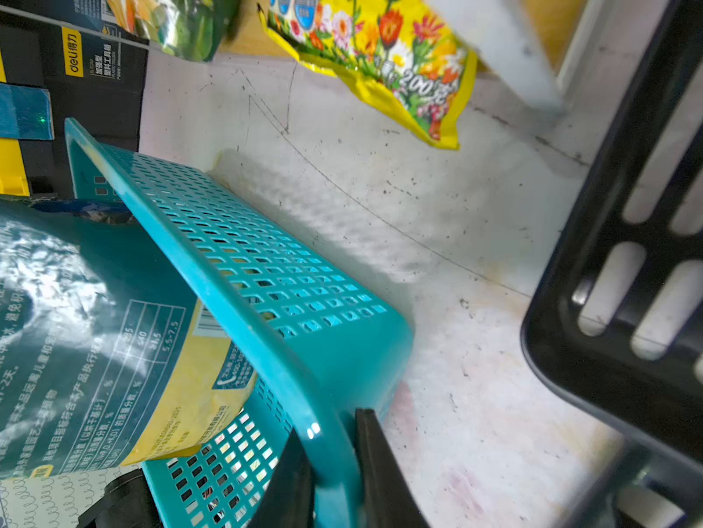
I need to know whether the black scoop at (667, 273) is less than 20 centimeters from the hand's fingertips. yes
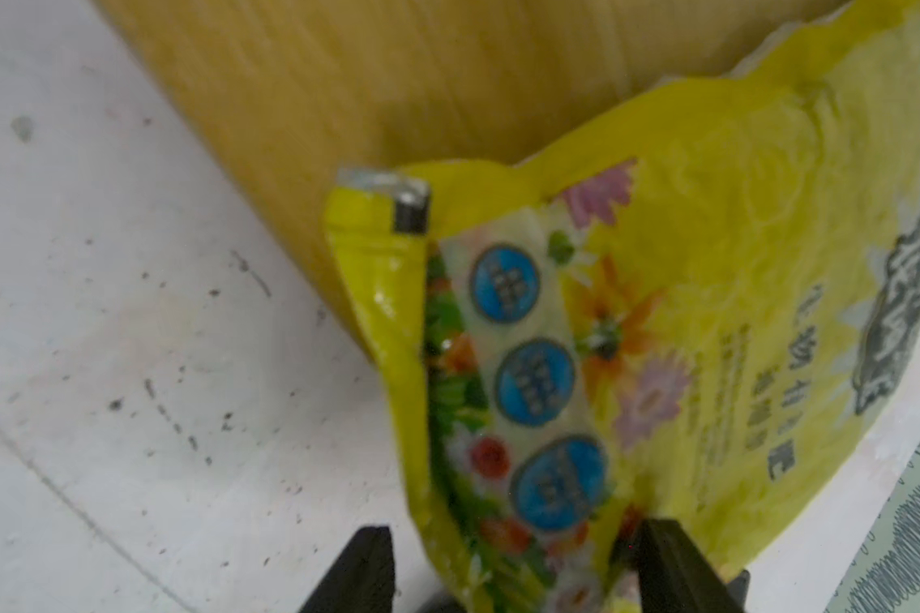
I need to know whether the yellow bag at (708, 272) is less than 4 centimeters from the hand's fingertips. no
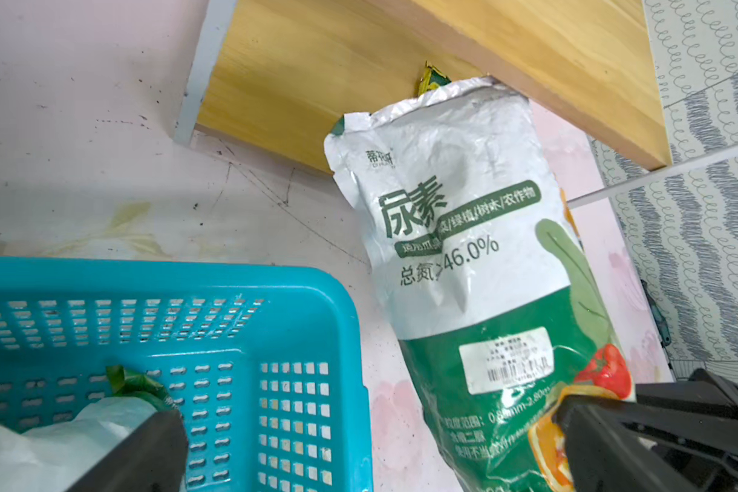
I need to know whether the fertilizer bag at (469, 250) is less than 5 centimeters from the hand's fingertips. no
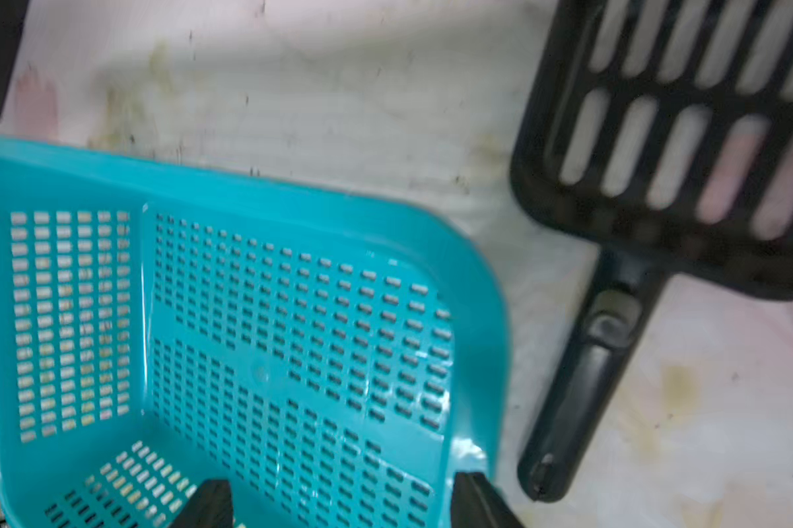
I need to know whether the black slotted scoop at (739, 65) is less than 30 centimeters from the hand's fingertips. yes
